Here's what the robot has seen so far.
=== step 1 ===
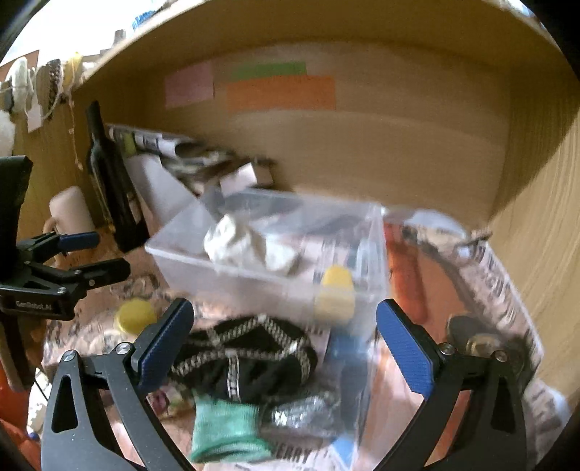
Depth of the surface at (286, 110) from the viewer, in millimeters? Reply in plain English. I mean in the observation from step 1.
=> Somewhere near 338 mm.
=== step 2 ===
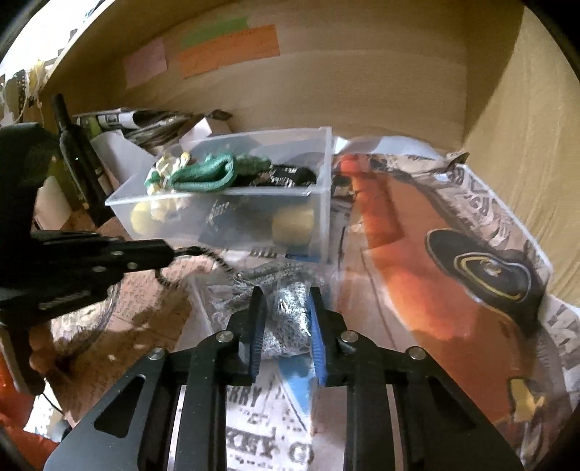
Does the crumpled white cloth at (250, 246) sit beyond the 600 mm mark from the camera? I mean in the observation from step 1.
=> No.
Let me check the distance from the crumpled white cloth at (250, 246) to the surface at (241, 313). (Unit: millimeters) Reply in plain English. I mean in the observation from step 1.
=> Roughly 79 mm.
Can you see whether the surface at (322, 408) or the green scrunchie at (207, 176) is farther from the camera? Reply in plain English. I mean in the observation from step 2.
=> The green scrunchie at (207, 176) lies farther out.
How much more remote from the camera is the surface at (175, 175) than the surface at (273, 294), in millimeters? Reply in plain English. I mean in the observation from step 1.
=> Looks like 143 mm.
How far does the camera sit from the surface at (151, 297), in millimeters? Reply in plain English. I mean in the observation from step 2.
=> It's 181 mm away.
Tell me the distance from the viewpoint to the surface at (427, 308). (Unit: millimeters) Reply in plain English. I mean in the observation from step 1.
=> About 224 mm.
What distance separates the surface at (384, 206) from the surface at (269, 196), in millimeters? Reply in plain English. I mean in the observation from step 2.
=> About 157 mm, straight-line.
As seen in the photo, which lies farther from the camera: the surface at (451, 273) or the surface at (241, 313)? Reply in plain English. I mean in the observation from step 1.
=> The surface at (451, 273) is further away.
